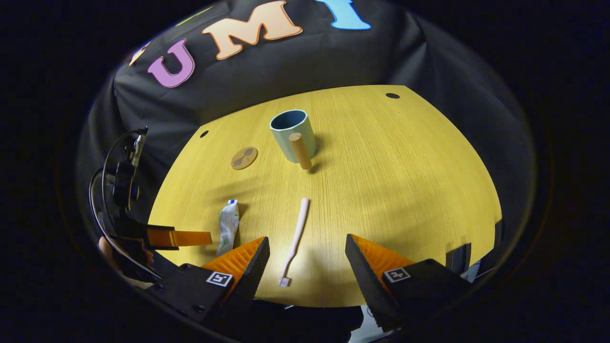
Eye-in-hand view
Query: Which is closer to where the photo was taken from, the coaster at (244,158) or the pale pink toothbrush at (296,238)?
Result: The pale pink toothbrush
Query: What's the as-the-crow-flies distance from the coaster at (244,158) to the pale green cup at (292,134)? A rough figure will do.
Result: 20 centimeters
Query: Give me the range from the camera to the toothpaste at (228,226). A rough figure will do.
Result: 24 centimeters
Query: Estimate the distance that separates the toothpaste at (228,226) and the pale pink toothbrush at (296,238). A rough figure will do.
Result: 13 centimeters
Query: depth of the pale green cup at (292,134)
A rough figure will do.
Result: 24 centimeters
Query: What's nearer the camera in this picture, the point at (383,108) or the point at (237,276)?
Result: The point at (237,276)
Query: The point at (308,275) closer than the point at (317,61)? (Y/N)
Result: Y
Query: what is distance of the point at (302,86) to the camera
A rough figure will do.
Result: 54 centimeters
